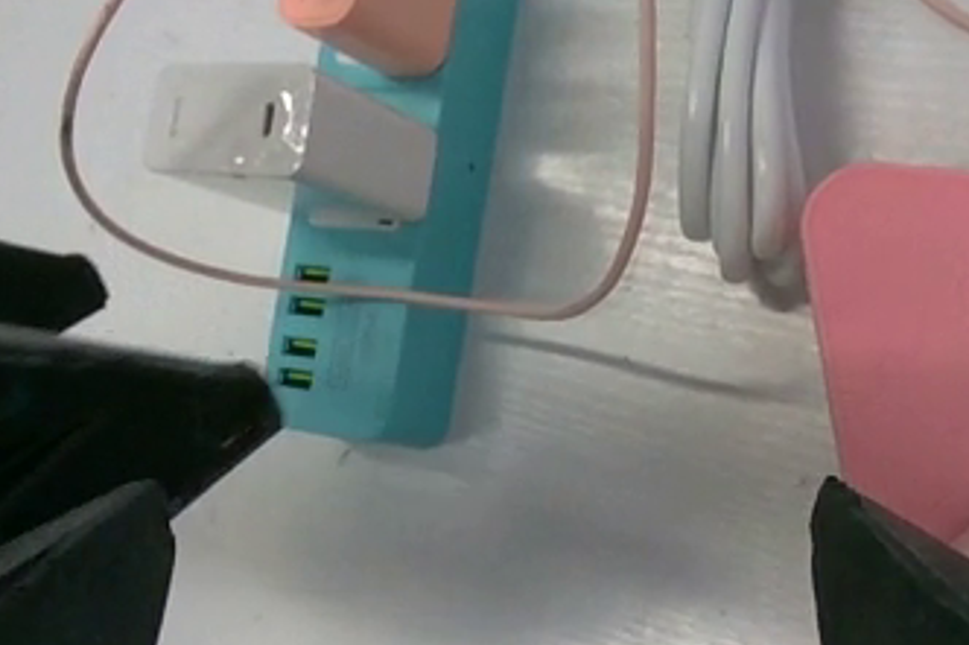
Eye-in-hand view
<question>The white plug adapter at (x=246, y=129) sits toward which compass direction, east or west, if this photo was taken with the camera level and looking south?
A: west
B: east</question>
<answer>B</answer>
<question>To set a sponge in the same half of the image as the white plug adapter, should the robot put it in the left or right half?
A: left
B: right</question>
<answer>A</answer>
